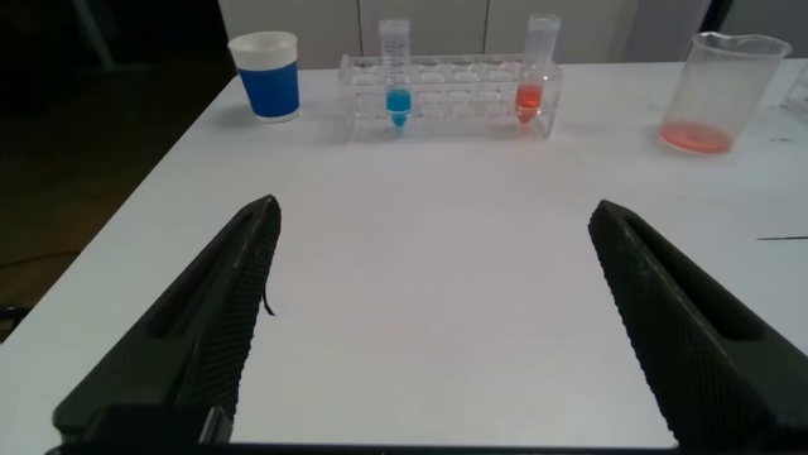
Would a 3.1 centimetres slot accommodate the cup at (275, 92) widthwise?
No
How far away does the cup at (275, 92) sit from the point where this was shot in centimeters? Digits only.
48.3
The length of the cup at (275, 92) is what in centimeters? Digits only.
10.8
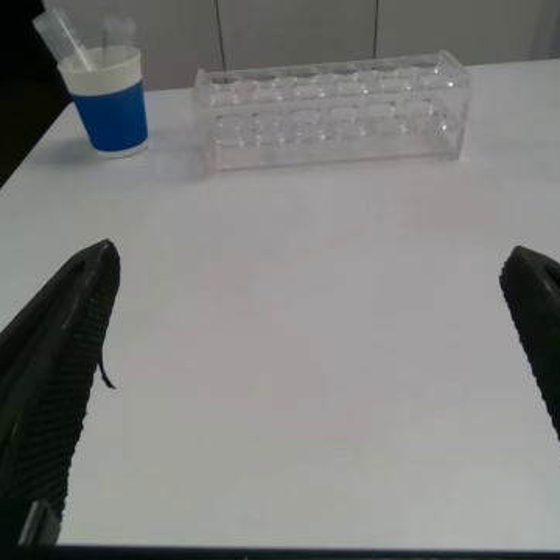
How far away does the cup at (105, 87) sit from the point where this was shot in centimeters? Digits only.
46.2
